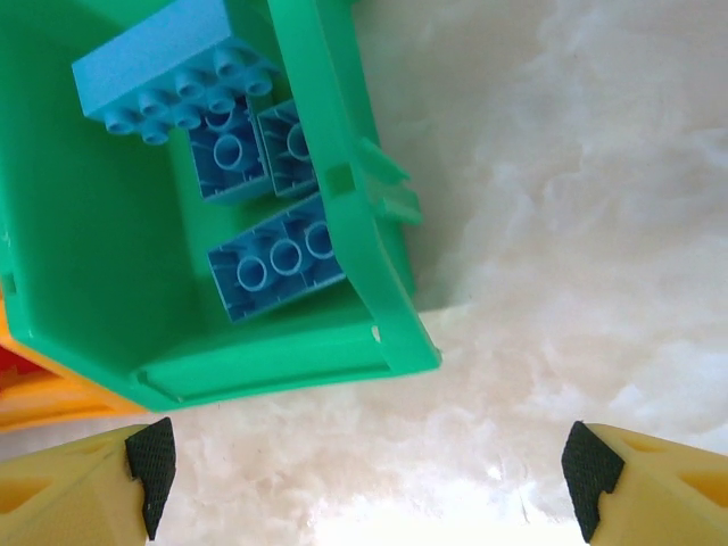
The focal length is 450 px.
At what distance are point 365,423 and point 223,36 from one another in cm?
14.9

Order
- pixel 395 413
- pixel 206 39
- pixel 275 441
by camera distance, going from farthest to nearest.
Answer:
pixel 275 441 → pixel 395 413 → pixel 206 39

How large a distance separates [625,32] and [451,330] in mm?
117

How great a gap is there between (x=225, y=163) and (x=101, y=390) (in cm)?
9.8

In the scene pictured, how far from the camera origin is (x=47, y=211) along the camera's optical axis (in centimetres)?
14.5

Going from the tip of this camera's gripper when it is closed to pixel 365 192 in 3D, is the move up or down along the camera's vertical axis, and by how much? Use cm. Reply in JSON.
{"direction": "up", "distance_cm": 5.4}

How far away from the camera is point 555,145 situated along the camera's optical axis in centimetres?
15.5

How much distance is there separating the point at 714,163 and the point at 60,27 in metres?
0.234

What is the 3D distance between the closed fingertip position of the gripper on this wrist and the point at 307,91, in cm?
8.0

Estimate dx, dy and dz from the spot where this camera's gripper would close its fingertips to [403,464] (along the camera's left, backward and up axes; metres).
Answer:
(-0.015, -0.089, -0.041)

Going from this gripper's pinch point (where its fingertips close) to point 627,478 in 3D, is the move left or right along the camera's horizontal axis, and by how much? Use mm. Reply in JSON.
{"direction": "right", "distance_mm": 43}

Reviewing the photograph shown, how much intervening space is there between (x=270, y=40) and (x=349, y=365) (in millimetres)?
110

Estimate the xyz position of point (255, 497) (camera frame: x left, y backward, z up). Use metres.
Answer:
(0.051, -0.208, -0.103)

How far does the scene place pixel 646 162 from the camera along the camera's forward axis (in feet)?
0.480

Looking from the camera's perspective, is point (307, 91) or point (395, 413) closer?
point (307, 91)

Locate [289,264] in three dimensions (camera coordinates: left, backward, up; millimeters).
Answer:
(28, -167, 5)

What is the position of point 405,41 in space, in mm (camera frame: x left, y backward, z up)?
(-16, -171, 91)

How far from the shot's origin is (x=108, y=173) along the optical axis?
17.1 cm

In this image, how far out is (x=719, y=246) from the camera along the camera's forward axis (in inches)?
5.55

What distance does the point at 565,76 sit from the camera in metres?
0.153

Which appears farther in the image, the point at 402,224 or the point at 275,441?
the point at 275,441

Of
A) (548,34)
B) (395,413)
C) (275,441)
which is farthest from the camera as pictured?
(275,441)

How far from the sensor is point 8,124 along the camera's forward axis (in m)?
0.140

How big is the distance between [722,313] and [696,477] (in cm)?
9.9

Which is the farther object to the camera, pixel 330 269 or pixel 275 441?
pixel 275 441

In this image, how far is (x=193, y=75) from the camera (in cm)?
14.1

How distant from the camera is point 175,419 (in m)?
0.221
